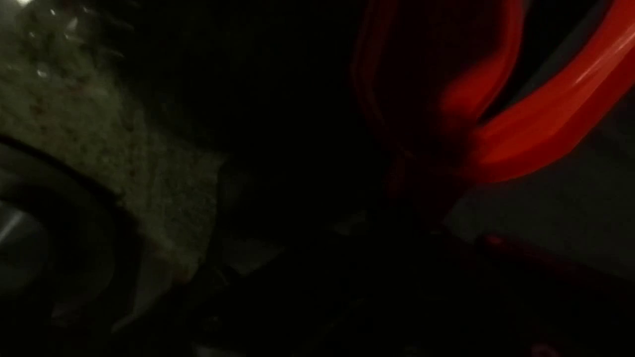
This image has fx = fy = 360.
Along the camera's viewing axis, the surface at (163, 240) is 28 centimeters out.
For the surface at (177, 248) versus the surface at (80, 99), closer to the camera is the surface at (80, 99).
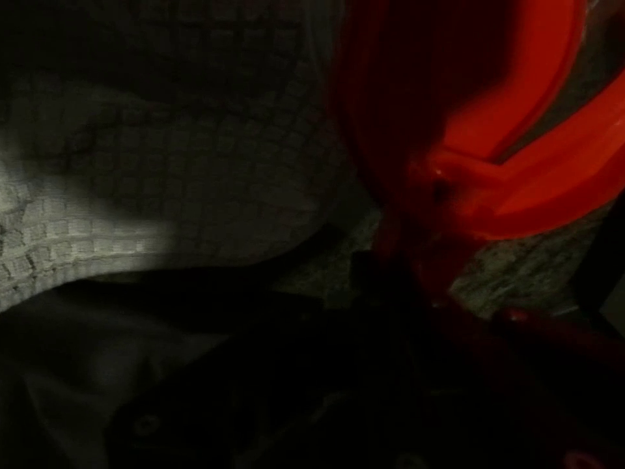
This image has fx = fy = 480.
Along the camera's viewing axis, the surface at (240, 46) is 18 centimeters out.
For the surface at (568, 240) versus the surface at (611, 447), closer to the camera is the surface at (611, 447).
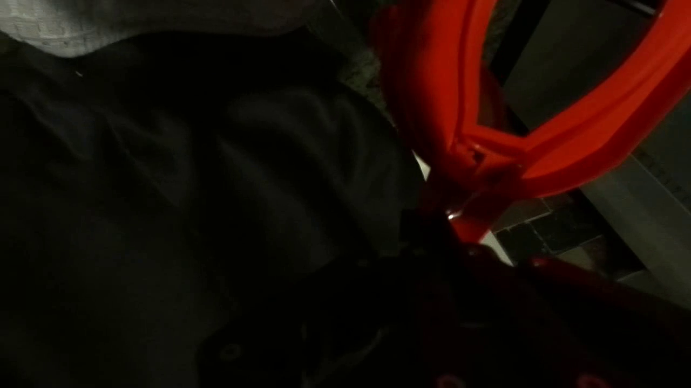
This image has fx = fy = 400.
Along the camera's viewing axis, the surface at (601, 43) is 53 centimeters out.
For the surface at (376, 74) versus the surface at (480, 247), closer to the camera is the surface at (480, 247).
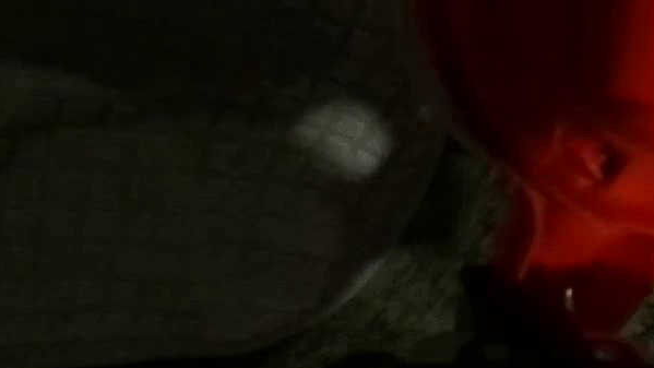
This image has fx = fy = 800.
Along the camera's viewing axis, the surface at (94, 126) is 23 centimeters out.
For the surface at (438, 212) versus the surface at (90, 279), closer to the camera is the surface at (90, 279).
